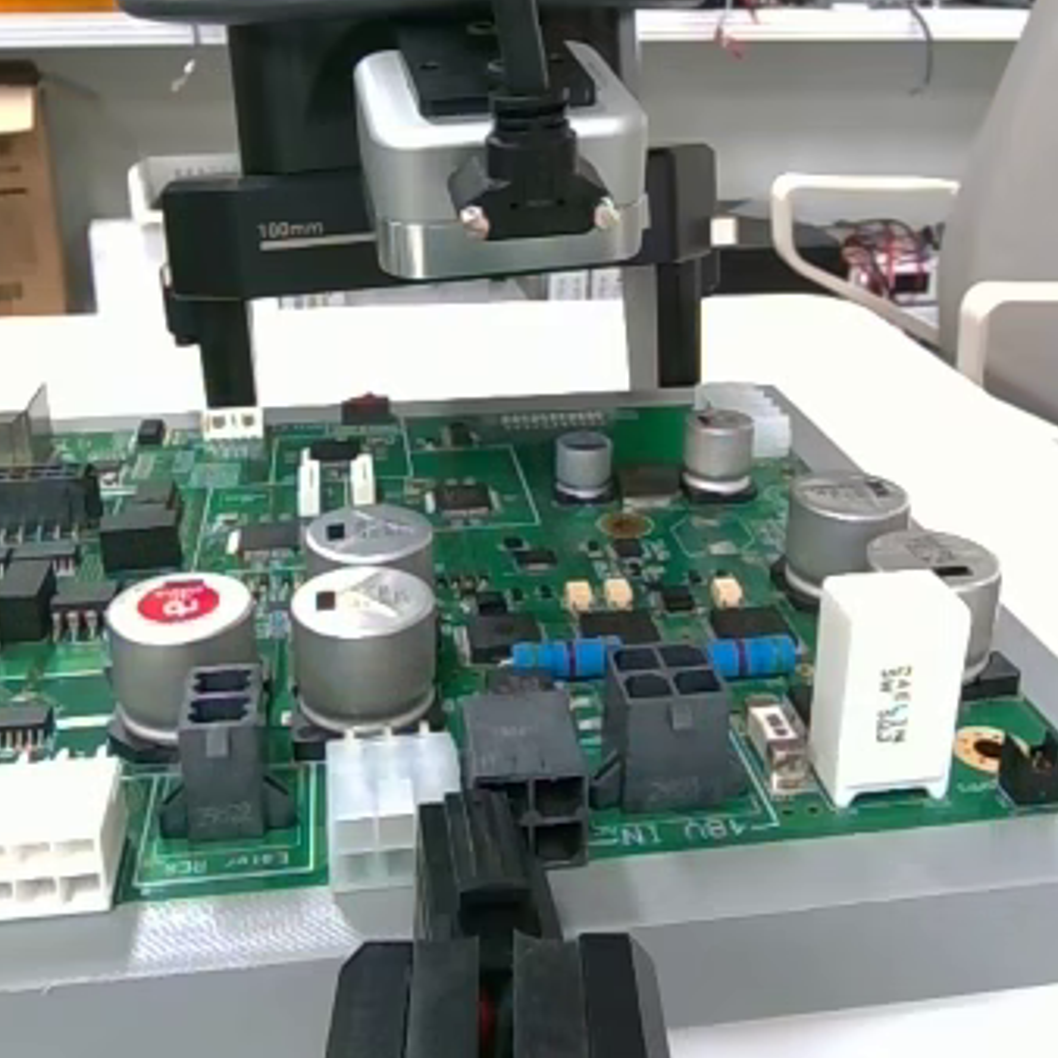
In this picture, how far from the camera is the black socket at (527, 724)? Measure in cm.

14.7 centimeters, roughly.

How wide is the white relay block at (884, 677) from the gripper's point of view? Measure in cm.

Somewhere near 1.8 centimeters.

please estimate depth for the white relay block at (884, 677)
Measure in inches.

Approximately 5.9 inches.

